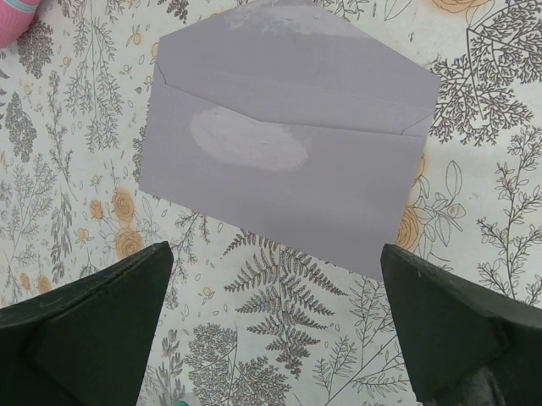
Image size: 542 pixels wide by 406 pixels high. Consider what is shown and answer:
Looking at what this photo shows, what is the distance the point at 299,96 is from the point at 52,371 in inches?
8.31

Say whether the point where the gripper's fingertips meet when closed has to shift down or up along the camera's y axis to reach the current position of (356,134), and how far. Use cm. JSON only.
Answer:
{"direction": "up", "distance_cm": 6.4}

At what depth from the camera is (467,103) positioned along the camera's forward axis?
198 mm

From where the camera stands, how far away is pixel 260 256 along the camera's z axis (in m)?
0.276

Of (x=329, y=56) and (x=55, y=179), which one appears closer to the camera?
(x=329, y=56)

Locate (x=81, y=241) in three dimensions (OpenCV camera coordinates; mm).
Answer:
(-195, 40, 378)

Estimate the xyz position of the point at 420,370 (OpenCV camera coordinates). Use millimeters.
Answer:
(45, 51, 108)

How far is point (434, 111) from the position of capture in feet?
0.678

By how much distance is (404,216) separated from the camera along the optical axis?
0.222 m

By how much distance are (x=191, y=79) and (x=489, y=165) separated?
0.216m

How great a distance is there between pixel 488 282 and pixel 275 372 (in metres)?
0.169

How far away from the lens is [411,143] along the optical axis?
0.214 metres

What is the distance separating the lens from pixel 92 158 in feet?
1.155

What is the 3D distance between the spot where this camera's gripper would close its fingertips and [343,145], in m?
0.113

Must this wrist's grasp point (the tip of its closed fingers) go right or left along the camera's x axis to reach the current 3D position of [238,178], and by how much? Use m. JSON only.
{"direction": "left", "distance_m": 0.025}

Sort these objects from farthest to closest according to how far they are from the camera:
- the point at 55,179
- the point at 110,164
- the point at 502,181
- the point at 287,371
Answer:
the point at 55,179 > the point at 110,164 > the point at 287,371 > the point at 502,181

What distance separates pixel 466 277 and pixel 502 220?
39 millimetres

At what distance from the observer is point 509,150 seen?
0.192 m

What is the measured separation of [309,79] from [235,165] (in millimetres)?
82

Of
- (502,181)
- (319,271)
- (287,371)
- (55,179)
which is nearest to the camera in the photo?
(502,181)

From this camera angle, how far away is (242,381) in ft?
0.985

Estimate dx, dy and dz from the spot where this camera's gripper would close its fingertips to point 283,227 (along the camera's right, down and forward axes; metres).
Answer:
(0.008, -0.003, 0.114)

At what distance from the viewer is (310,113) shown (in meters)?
0.243

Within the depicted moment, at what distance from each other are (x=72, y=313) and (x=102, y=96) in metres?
0.302

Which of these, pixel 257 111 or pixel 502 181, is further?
pixel 257 111

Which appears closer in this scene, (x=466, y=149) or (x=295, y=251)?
(x=466, y=149)

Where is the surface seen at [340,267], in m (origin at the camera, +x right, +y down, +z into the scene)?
(0.048, 0.044, 0.247)
